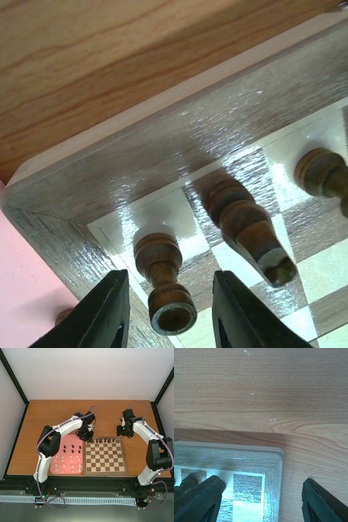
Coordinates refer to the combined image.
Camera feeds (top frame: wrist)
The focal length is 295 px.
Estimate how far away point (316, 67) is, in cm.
9.1
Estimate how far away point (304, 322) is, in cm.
14.6
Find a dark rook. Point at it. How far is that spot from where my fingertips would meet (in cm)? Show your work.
Where the fingertips would meet: at (172, 287), depth ≈ 9.5 cm
Dark rook: at (161, 282), depth ≈ 9.0 cm
Ahead = object depth − fingertip depth = 9.0 − 9.5 = -0.5 cm
Right of the fingertips ≈ -0.3 cm
Down from the fingertips ≈ -0.4 cm
Distance = √(ahead² + right² + down²) = √((-0.5)² + (-0.3)² + (-0.4)²) = 0.7 cm
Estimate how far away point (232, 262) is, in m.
0.119
